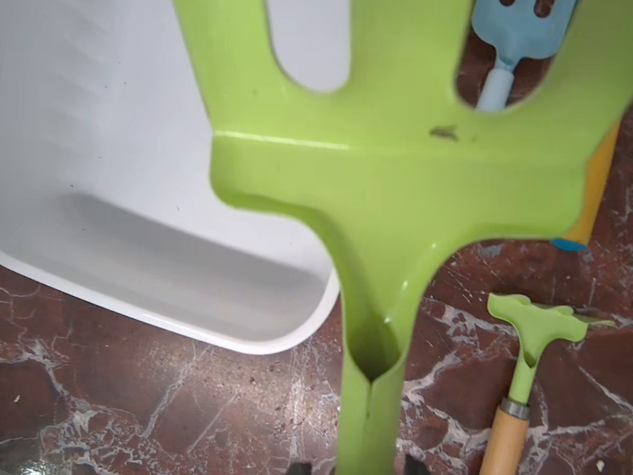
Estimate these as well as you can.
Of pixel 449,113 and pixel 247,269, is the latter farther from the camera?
Yes

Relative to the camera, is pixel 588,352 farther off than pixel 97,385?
No

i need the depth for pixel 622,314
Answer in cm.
24.2 cm

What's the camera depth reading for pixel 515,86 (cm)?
26.1 cm

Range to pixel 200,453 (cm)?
29.7 cm

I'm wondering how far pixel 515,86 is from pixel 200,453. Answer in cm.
36.7 cm

